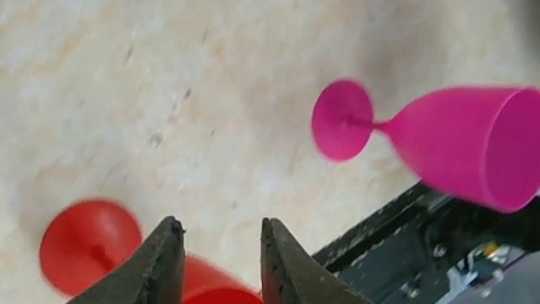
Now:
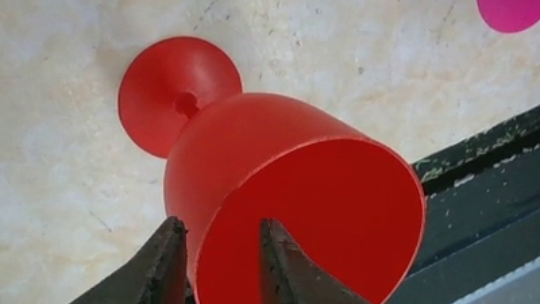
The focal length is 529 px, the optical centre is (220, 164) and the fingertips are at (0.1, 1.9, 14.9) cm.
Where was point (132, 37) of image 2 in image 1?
[49, 204]
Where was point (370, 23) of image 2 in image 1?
[236, 169]
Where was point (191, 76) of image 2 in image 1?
[99, 229]
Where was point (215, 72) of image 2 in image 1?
[118, 223]
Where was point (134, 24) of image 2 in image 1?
[49, 195]
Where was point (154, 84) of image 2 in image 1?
[69, 239]
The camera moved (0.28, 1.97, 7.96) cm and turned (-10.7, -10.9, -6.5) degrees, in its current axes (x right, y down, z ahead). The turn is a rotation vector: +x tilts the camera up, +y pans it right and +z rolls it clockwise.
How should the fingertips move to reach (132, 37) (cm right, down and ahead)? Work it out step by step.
Match in image 1: (49, 204)
Lens distortion: small
Corrected for the turn = (49, 204) rotated by (10.7, 10.9, 6.5) degrees = (157, 92)
Parallax in y = 92 - 37 = 55 px
Pixels from centre = 92 - 164 = -72 px
Depth = (focal length * move down - pixels from centre * move ahead) / parallax = (529 * 1.97 - (-72) * 7.96) / 55 = (1042.13 - (-573.12)) / 55 = 1615.25 / 55 = 29.4 cm
Right of the camera = (x - centre x) * depth / focal length = (132 - 220) * 29.4 / 529 = -4.9 cm
Down from the camera = (y - centre y) * depth / focal length = (37 - 164) * 29.4 / 529 = -7.1 cm
From the fingertips = (right, down, depth) - fingertips = (-4.9, -7.1, 29.4) - (0.1, 1.9, 14.9) = (-5.0, -9.0, 14.5) cm
Between the fingers? no
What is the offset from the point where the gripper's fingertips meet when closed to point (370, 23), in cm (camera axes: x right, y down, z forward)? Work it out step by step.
Match in image 1: (236, 169)
Lens distortion: small
Corrected for the turn = (236, 169) rotated by (10.7, 10.9, 6.5) degrees = (345, 76)
Parallax in y = 76 - 23 = 53 px
Pixels from centre = 76 - 164 = -88 px
Depth = (focal length * move down - pixels from centre * move ahead) / parallax = (529 * 1.97 - (-88) * 7.96) / 53 = (1042.13 - (-700.48)) / 53 = 1742.61 / 53 = 32.9 cm
Right of the camera = (x - centre x) * depth / focal length = (370 - 220) * 32.9 / 529 = 9.3 cm
Down from the camera = (y - centre y) * depth / focal length = (23 - 164) * 32.9 / 529 = -8.8 cm
From the fingertips = (right, down, depth) - fingertips = (9.3, -8.8, 32.9) - (0.1, 1.9, 14.9) = (9.2, -10.7, 18.0) cm
Between the fingers? no
